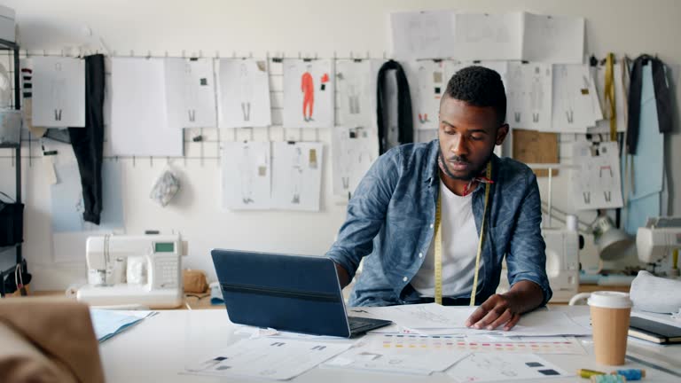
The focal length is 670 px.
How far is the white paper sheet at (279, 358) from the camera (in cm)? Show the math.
Endpoints: (188, 370), (351, 344)
Physical size ≈ 31.1 cm
Apparent size = √((351 - 188)² + (370 - 344)²) = 165 px
Distance from the camera = focal length · physical size / apparent size = 670 · 31.1 / 165 = 126.3 cm
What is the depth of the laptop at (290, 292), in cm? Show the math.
Endpoints: (225, 309), (391, 322)
Physical size ≈ 35.3 cm
Apparent size = √((391 - 225)² + (322 - 309)²) = 167 px
Distance from the camera = focal length · physical size / apparent size = 670 · 35.3 / 167 = 141.6 cm
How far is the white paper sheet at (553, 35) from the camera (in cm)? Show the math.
Endpoints: (522, 38), (585, 38)
Physical size ≈ 34.3 cm
Apparent size = 585 - 522 = 63 px
Distance from the camera = focal length · physical size / apparent size = 670 · 34.3 / 63 = 364.8 cm
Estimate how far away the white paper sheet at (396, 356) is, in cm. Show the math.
Endpoints: (324, 365), (469, 353)
Physical size ≈ 27.9 cm
Apparent size = √((469 - 324)² + (365 - 353)²) = 145 px
Distance from the camera = focal length · physical size / apparent size = 670 · 27.9 / 145 = 128.9 cm
